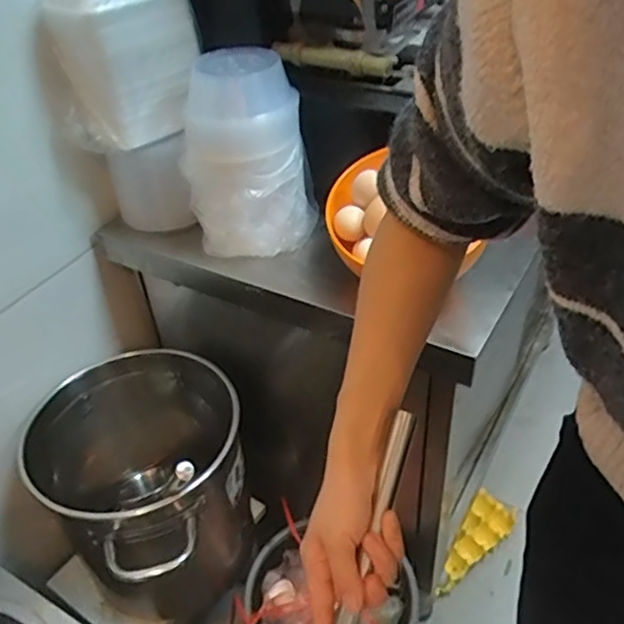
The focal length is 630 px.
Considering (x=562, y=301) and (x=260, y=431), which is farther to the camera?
(x=260, y=431)

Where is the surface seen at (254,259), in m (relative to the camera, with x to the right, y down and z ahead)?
(-0.079, -0.072, 0.864)

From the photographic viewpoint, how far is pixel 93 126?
82.8 cm

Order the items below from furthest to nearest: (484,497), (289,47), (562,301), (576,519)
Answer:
(484,497)
(289,47)
(576,519)
(562,301)

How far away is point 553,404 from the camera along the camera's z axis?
1.539 m

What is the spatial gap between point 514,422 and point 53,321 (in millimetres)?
1086

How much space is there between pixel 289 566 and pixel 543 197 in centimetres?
86.6

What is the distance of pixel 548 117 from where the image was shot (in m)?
0.242

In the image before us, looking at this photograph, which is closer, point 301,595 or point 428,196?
point 428,196

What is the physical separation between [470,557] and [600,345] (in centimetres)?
109.4

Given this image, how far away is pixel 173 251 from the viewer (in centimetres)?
91.1

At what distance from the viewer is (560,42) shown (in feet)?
0.753

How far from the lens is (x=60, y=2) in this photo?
76.8 cm

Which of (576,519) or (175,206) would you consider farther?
(175,206)

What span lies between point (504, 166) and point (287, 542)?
33.68 inches

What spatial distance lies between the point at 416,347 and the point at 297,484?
0.764m

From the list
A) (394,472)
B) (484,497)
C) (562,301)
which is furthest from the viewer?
(484,497)

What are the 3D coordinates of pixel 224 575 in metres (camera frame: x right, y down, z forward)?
(-0.147, 0.441, 1.048)

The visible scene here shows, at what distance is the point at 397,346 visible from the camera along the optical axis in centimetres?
48.5

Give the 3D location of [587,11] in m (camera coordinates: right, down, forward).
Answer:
(0.098, -0.106, 0.224)

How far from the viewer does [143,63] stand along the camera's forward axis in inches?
32.57

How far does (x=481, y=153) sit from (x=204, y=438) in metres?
0.987

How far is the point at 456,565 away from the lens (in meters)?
1.270
